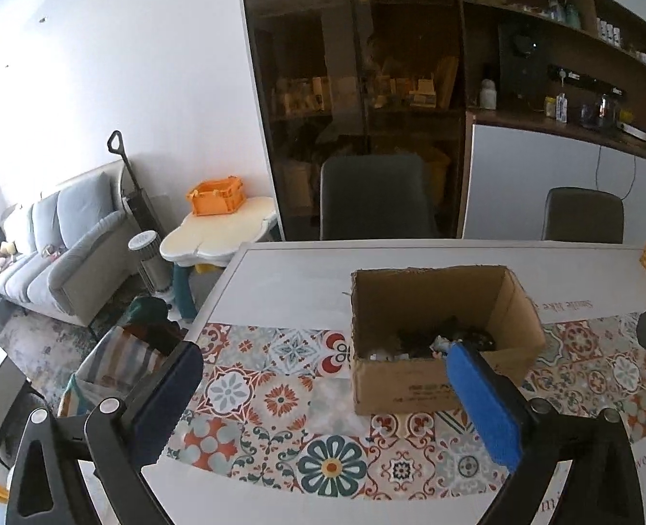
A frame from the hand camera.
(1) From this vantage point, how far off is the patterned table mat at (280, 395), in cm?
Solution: The patterned table mat at (280, 395) sits about 42.3 cm away.
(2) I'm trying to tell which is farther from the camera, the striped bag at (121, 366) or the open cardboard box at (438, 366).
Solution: Farther: the striped bag
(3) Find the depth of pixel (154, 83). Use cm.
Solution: Around 134.3 cm.
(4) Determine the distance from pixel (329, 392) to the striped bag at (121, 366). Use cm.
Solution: Somewhere around 40.1 cm.
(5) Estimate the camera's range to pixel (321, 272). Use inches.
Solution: About 25.9 in from the camera.
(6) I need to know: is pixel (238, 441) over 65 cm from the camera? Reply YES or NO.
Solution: NO
